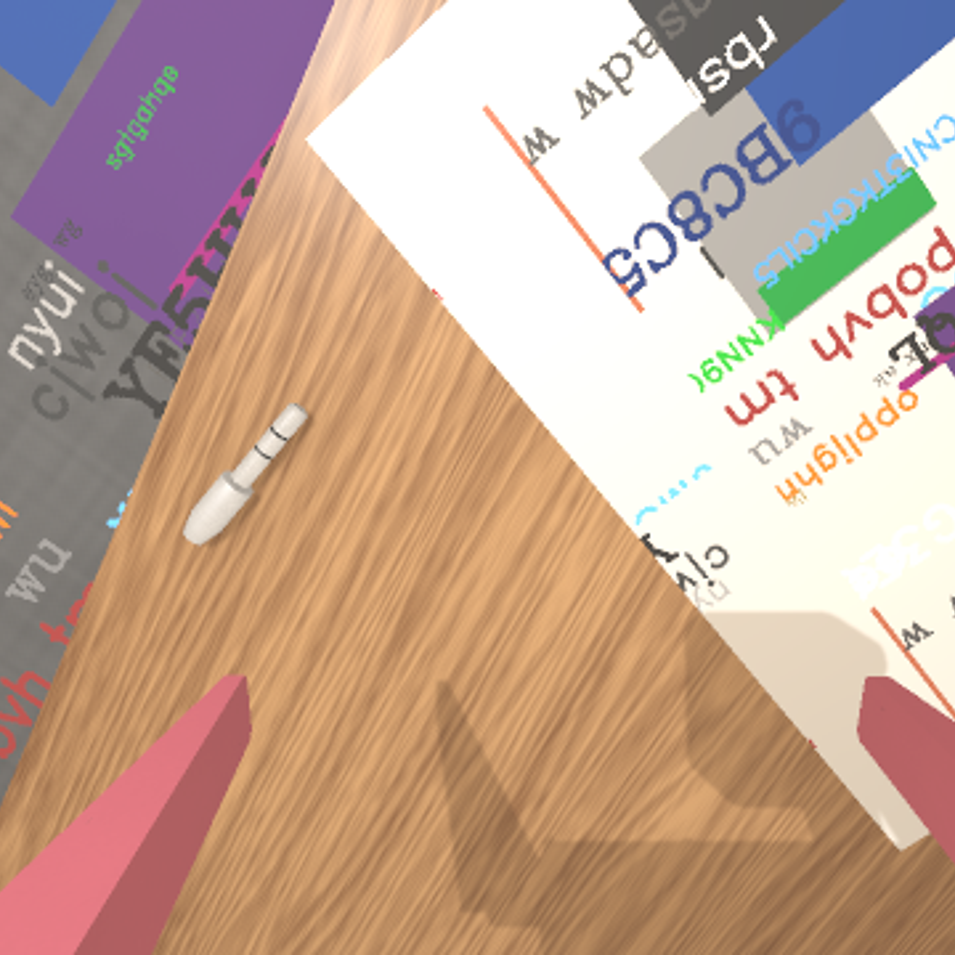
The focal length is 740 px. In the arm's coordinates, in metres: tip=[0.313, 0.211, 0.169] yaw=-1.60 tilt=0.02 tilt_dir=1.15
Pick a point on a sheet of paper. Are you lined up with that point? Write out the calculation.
Sheet of paper: at (897, 324)
Where the gripper would land: (527, 510)
Gap right in the image: about 0.103 m
Gap up in the image: about 0.057 m
Image right, in the arm's axes = (cos(yaw), sin(yaw)) = (cos(-1.60), sin(-1.60)) = (-0.029, -1.000)
Image up, in the arm's axes = (-sin(yaw), cos(yaw)) = (1.000, -0.029)
Move = gap right * image right + gap up * image up = 0.103 * (-0.029, -1.000) + 0.057 * (1.000, -0.029) = (0.054, -0.105) m
Goal = tip + move = (0.313, 0.211) + (0.054, -0.105) = (0.367, 0.106) m
Length of the move = sqrt(0.054^2 + (-0.105)^2) = 0.118 m
Lined up (within 0.02 m)? 0.118 >= 0.02, so no
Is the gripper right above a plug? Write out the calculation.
Plug: at (240, 481)
Where the gripper would land: (527, 510)
Gap right in the image: about -0.084 m
Gap up in the image: about 0.011 m
Image right, in the arm's axes = (cos(yaw), sin(yaw)) = (cos(-1.60), sin(-1.60)) = (-0.029, -1.000)
Image up, in the arm's axes = (-sin(yaw), cos(yaw)) = (1.000, -0.029)
Move = gap right * image right + gap up * image up = -0.084 * (-0.029, -1.000) + 0.011 * (1.000, -0.029) = (0.013, 0.084) m
Goal = tip + move = (0.313, 0.211) + (0.013, 0.084) = (0.326, 0.295) m
Length of the move = sqrt(0.013^2 + 0.084^2) = 0.085 m
Lined up (within 0.02 m)? 0.085 >= 0.02, so no
